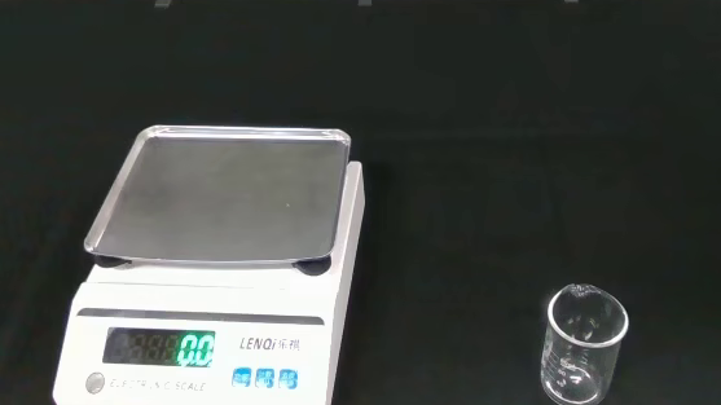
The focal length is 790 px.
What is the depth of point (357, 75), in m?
0.89
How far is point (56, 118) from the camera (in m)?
0.82
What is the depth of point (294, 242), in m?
0.58
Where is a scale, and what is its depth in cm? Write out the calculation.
Position in the image: (220, 272)
Opposite edges: (95, 259), (347, 301)
Span in pixels = sqrt((347 - 95)^2 + (301 - 259)^2) = 255 px
Actual span: about 18.6 cm
Depth = focal length * actual span / span in pixels = 790 * 18.6 / 255 = 57.6 cm
